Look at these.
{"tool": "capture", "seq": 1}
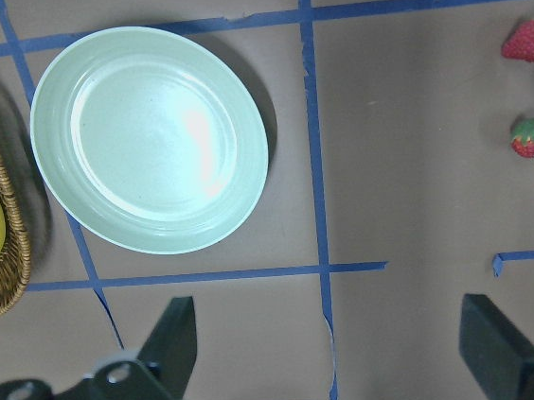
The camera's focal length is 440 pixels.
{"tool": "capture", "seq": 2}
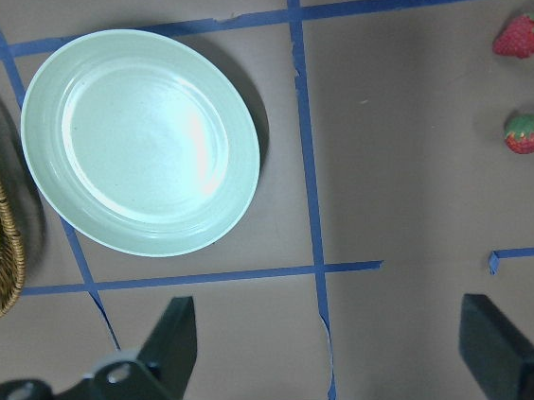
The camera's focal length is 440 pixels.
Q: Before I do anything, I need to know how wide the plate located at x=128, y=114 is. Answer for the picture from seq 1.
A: That'd be about 0.195 metres.
